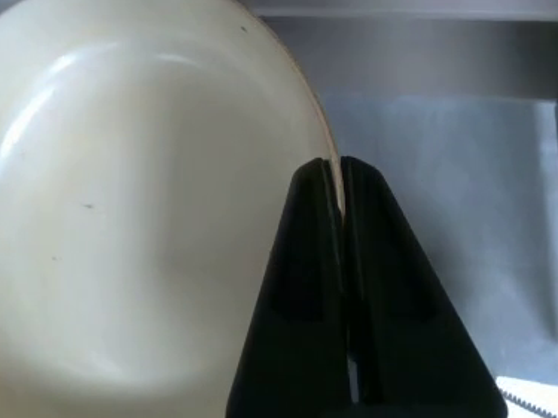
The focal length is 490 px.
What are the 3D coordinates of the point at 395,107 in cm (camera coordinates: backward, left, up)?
(-83.0, -20.1, 17.6)

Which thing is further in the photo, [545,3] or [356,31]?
[356,31]

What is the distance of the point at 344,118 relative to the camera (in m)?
0.85

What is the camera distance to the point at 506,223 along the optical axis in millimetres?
776

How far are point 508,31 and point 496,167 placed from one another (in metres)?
0.23

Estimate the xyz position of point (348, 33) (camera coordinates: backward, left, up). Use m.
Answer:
(-0.715, -0.105, 0.264)

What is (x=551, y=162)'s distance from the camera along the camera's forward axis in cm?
75.6

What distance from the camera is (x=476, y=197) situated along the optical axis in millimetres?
791

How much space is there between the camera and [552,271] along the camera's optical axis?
2.471 feet

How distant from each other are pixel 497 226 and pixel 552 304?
14.4 centimetres

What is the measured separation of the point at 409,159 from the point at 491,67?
209 mm

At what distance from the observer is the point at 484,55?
0.67 m

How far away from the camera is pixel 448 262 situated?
2.637ft

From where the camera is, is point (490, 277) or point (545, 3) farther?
point (490, 277)

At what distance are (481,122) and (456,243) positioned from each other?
0.20 meters

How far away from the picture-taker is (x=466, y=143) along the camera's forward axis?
79.8cm

